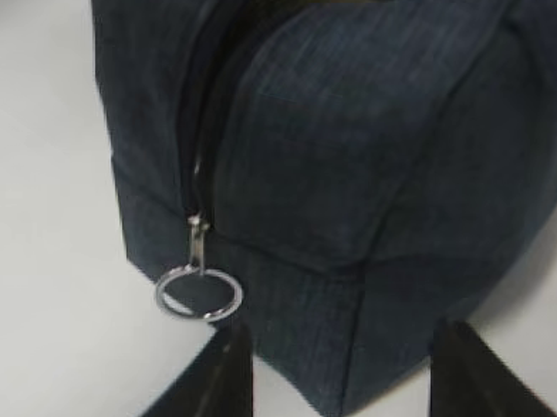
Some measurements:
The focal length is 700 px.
Query: What's the distance between the spot at pixel x=232, y=115 and the spot at pixel x=122, y=126, in metres? Just the number.
Result: 0.06
Query: which one is more distant the spot at pixel x=384, y=382 or the spot at pixel x=260, y=105
Result: spot at pixel x=384, y=382
Query: Please report the distance between the lens and the spot at pixel x=232, y=115. Give it in metres. Just the number.
Result: 0.18
Query: Distance of the spot at pixel x=323, y=138 from the lens, in metres? Just the number.
Result: 0.17
Query: Can you tell how far the spot at pixel x=188, y=233 is from the camera, in metres? Just the number.
Result: 0.24
Query: Could you estimate how far the spot at pixel x=10, y=193 is from the camera, in metres? Just the number.
Result: 0.39
Query: Please estimate how far the spot at pixel x=384, y=382 lies from the spot at pixel x=260, y=105. Give it in metres. Just the number.
Result: 0.14
